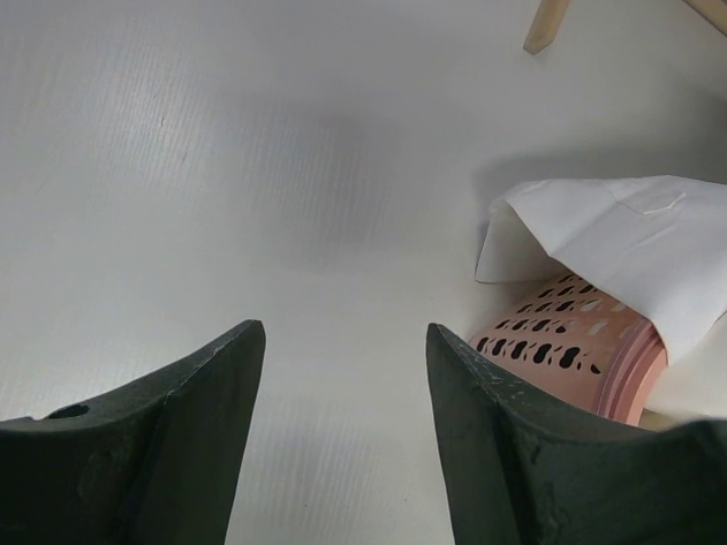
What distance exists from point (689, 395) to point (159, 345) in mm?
290

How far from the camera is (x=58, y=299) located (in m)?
0.27

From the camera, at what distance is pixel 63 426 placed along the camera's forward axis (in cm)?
6.0

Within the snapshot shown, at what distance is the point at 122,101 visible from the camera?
279mm

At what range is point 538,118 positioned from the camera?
37.0 cm

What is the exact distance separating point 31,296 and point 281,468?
0.19 metres

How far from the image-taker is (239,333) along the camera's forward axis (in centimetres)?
12.4

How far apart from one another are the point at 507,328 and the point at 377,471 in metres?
0.14

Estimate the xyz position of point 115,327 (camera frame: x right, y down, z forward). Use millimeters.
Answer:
(-154, 34, 278)

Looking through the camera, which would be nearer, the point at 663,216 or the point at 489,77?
the point at 663,216

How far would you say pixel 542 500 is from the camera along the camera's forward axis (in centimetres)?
5.7

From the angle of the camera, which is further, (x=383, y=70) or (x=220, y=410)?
(x=383, y=70)

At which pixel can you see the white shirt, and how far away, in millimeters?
[616, 240], 226 millimeters

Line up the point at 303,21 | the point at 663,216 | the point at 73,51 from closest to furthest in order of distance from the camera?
the point at 663,216 → the point at 73,51 → the point at 303,21

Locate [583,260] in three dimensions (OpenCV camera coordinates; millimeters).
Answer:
(112, -6, 229)

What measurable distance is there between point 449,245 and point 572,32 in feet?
0.71

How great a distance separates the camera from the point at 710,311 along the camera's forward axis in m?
0.20

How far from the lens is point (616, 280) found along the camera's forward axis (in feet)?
0.68
